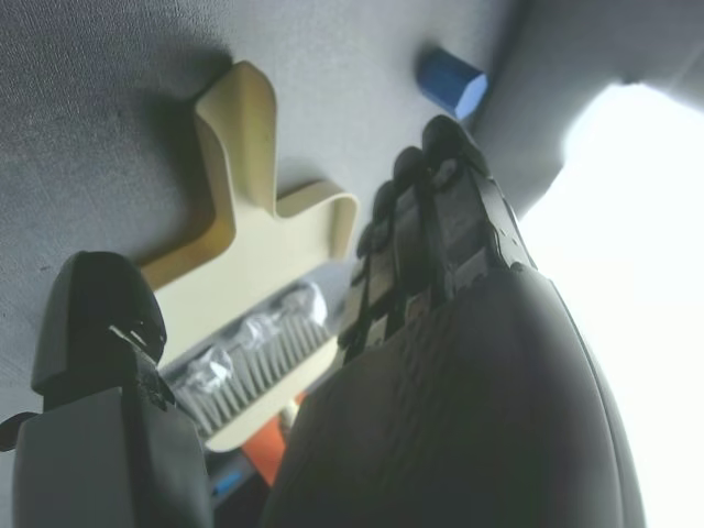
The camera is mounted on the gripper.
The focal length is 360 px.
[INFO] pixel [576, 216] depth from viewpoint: 0.36 meters
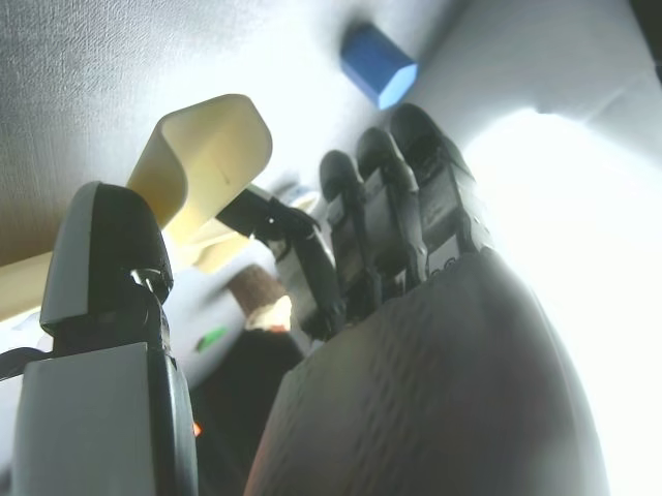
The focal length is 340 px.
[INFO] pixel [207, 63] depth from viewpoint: 0.14 meters
